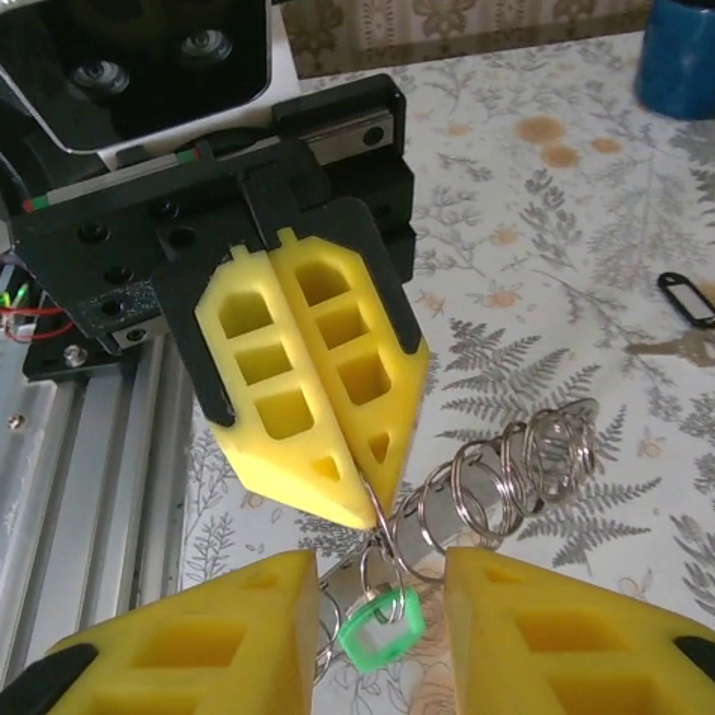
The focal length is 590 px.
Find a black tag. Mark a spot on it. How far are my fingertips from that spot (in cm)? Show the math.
Where the fingertips would meet: at (382, 577), depth ~ 9.3 cm
Black tag: at (682, 294), depth ~ 35.6 cm
Forward = object depth - fingertip depth = 35.6 - 9.3 = 26.3 cm
Right of the fingertips ~ 18.6 cm
Down from the fingertips ~ -7.2 cm
Total distance = sqrt(forward**2 + right**2 + down**2) = sqrt(26.3**2 + 18.6**2 + (-7.2)**2) = 33.0 cm
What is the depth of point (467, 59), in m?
0.57
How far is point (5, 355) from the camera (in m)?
0.38
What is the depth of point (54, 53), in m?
0.09
